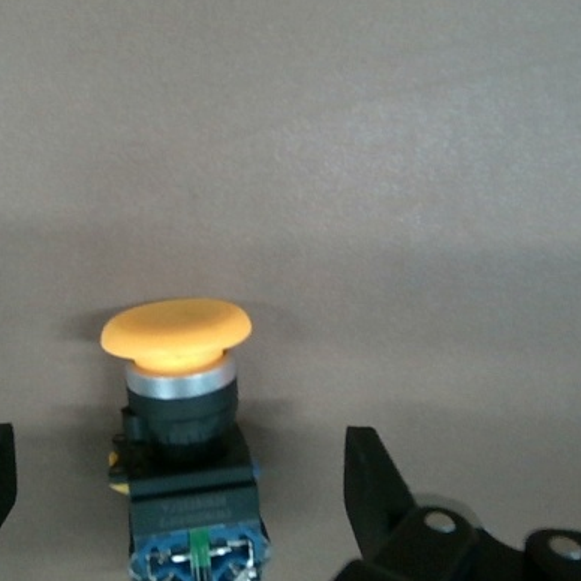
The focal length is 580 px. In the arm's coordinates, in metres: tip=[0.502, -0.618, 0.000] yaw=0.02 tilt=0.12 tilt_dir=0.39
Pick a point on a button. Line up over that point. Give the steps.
Button: pixel (189, 467)
Spot straight below the gripper: (179, 460)
Gap right in the image ≈ 0.001 m
Gap up in the image ≈ 0.008 m
Image right, in the arm's axes = (cos(yaw), sin(yaw)) = (cos(0.02), sin(0.02)) = (1.000, 0.020)
Image up, in the arm's axes = (-sin(yaw), cos(yaw)) = (-0.020, 1.000)
Move = gap right * image right + gap up * image up = 0.001 * (1.000, 0.020) + 0.008 * (-0.020, 1.000) = (0.001, 0.008) m
Target = tip + move = (0.502, -0.618) + (0.001, 0.008) = (0.503, -0.610) m
Distance to move = sqrt(0.001^2 + 0.008^2) = 0.008 m
Lined up before moving (within 0.02 m)? 0.008 < 0.02, so yes
